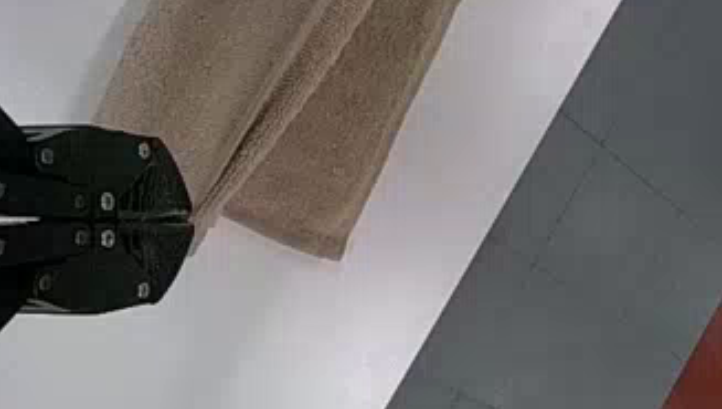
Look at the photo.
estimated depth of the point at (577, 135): 137 centimeters
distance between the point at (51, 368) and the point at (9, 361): 2 centimeters
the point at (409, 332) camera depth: 36 centimeters
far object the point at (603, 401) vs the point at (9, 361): the point at (603, 401)
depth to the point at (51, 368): 29 centimeters
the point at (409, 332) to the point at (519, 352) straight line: 118 centimeters
